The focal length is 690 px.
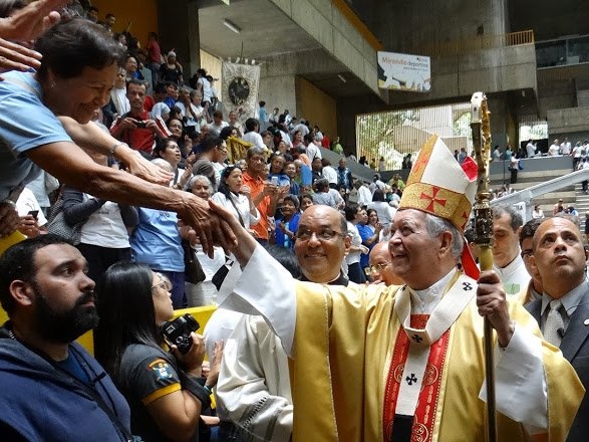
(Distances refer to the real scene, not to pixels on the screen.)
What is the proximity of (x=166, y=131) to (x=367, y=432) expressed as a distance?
5034 millimetres

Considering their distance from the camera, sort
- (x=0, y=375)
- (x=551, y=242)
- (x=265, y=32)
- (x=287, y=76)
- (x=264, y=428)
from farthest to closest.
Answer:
(x=287, y=76), (x=265, y=32), (x=551, y=242), (x=264, y=428), (x=0, y=375)

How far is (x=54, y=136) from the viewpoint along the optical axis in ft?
6.82

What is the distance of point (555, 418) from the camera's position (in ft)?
7.43

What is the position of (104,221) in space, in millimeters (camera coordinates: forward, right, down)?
(4601, -1263, 3)

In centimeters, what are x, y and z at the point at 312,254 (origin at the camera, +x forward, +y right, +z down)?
(327, 9, 16)

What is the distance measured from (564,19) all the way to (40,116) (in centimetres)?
3427

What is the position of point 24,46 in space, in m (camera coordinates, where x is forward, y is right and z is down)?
(2.27, -0.89, -0.57)

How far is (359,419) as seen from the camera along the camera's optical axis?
2509mm

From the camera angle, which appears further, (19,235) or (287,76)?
(287,76)

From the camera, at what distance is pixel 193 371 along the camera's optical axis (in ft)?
9.59

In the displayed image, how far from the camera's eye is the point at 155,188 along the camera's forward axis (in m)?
2.20

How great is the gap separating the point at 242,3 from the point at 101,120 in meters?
10.5

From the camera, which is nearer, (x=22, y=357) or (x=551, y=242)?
(x=22, y=357)

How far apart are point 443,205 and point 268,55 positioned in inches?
755

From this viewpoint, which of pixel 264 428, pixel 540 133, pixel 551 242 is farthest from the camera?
pixel 540 133

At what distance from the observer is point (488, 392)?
2240 mm

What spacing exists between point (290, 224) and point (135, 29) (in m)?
8.95

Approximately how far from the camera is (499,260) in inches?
187

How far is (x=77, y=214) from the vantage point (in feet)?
14.5

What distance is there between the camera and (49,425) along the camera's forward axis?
1.96 meters

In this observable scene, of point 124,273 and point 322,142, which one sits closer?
point 124,273

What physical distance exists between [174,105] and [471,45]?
2121 centimetres
